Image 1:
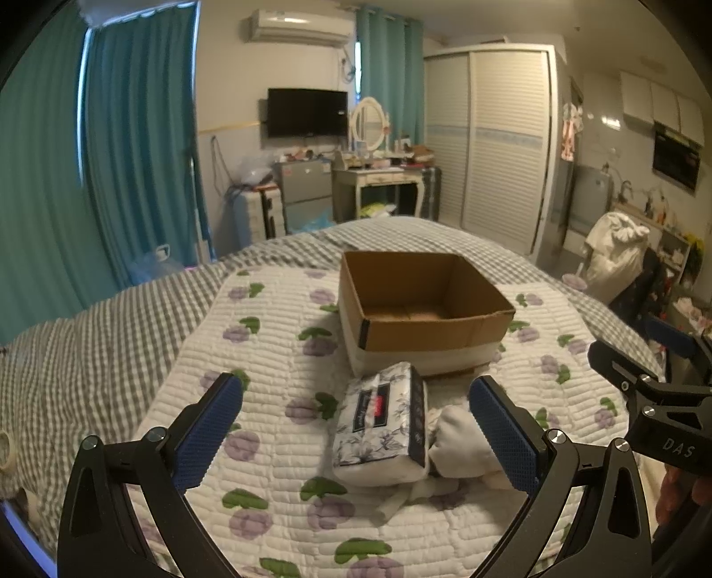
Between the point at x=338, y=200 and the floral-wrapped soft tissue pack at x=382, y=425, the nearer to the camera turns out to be the floral-wrapped soft tissue pack at x=382, y=425.
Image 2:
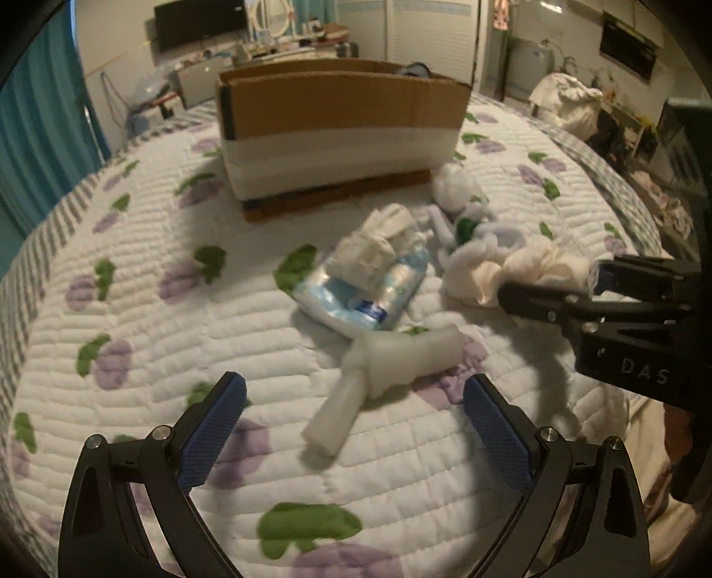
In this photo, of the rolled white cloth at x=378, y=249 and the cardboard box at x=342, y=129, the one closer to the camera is the rolled white cloth.
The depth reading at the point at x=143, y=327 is 0.171 meters.
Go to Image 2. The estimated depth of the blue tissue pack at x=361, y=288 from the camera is 0.142 meters.
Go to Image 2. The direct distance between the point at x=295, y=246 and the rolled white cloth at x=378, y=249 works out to 0.082 meters.
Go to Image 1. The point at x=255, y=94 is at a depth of 1.594 meters.
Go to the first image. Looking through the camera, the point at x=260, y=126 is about 1.756 meters away.
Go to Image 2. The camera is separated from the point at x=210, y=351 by 0.148 meters.
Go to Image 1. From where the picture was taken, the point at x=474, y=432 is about 0.210 meters away.
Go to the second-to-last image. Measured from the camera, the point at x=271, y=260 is 0.590 meters away.
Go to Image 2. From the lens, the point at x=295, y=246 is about 0.193 meters away.
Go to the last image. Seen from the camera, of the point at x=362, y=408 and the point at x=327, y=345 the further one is the point at x=327, y=345.
